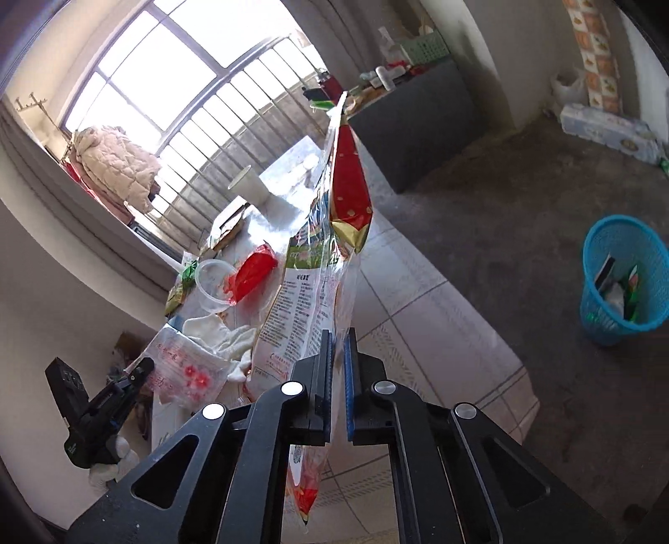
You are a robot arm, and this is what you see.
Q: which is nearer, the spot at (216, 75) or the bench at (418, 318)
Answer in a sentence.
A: Between the bench at (418, 318) and the spot at (216, 75), the nearer to the camera turns out to be the bench at (418, 318).
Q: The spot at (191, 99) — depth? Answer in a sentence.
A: The distance between the lens and the spot at (191, 99) is 157cm.
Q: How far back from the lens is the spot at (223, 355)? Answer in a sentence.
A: From the viewpoint of this photo, the spot at (223, 355) is 33cm away.
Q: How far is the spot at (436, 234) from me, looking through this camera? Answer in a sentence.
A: The range from the camera to the spot at (436, 234) is 85cm.
